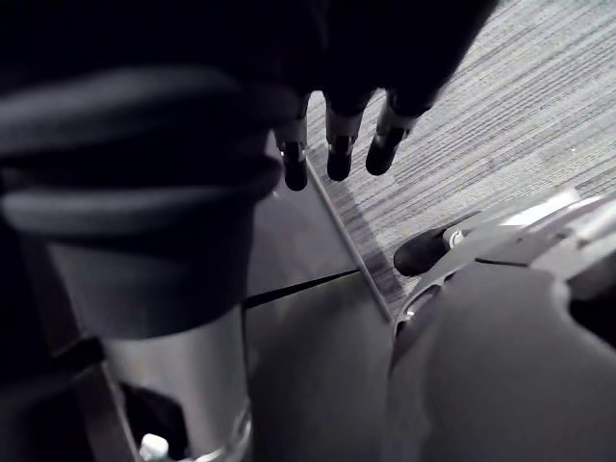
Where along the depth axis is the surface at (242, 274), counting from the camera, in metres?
Around 0.088 m.

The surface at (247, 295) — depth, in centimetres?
Around 17.3 cm.

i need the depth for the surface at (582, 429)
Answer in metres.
Around 0.064 m.

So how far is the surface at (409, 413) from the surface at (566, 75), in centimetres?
Around 66.7 cm.

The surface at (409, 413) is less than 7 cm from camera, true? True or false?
False.

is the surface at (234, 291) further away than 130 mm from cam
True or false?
False.

